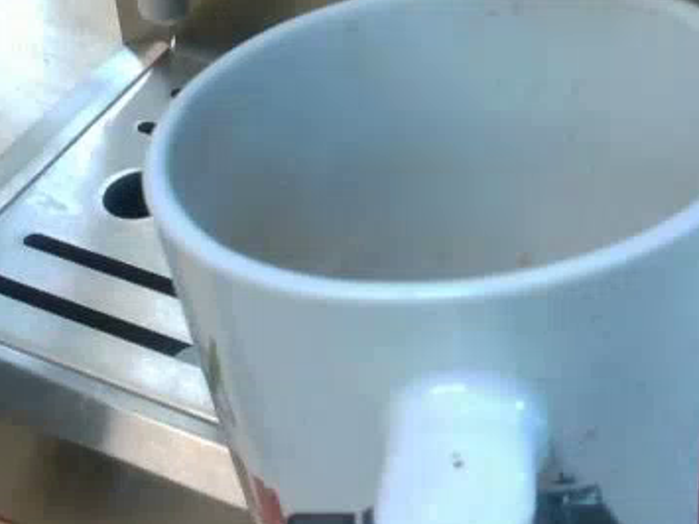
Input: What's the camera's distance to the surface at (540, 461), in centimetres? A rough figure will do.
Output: ~12 centimetres.
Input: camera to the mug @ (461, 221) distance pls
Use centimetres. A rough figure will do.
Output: ~21 centimetres.
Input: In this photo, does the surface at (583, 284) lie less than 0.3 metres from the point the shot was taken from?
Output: Yep.
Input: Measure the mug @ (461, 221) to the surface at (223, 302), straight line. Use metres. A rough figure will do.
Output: ~0.07 metres.
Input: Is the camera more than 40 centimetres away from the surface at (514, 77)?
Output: Nope.
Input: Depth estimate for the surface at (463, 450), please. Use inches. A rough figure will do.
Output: ~5 inches.
